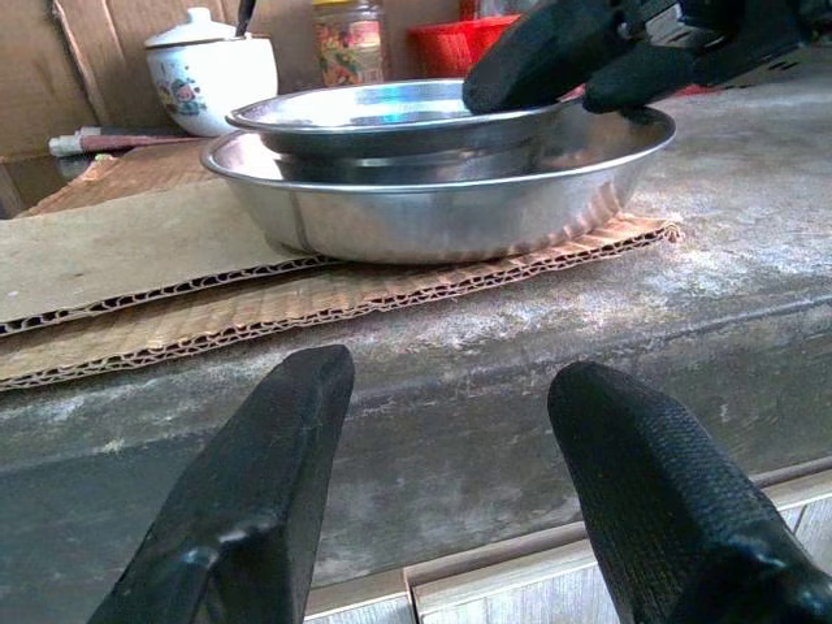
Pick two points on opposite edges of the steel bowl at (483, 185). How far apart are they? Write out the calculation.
True span ≈ 12.9 cm
Edge pixels: (244, 206), (641, 172)
Span in the image = sqrt((641 - 244)^2 + (206 - 172)^2) = 398 px
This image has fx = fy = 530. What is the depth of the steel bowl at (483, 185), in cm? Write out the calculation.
Distance from the camera = focal length * true span / span in the image = 530 * 12.9 / 398 = 17.2 cm
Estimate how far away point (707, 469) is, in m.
0.064
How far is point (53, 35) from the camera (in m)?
0.538
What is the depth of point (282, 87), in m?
0.604
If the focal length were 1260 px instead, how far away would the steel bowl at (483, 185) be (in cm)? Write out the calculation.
Distance from the camera = focal length * true span / span in the image = 1260 * 12.9 / 398 = 40.8 cm
